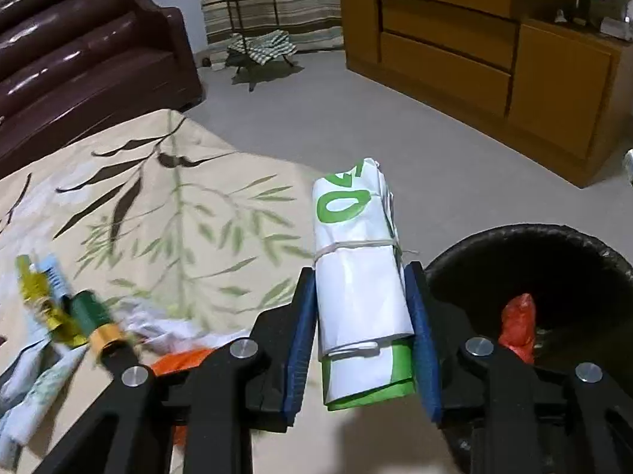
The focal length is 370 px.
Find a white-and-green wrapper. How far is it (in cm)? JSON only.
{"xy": [359, 280], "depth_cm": 10.4}
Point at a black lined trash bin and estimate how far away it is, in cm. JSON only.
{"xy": [595, 307], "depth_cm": 32.0}
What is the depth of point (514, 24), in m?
1.012
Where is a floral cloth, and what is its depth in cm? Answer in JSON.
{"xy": [150, 207], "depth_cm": 25.9}
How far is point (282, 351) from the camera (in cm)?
7.9
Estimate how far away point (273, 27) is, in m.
1.949
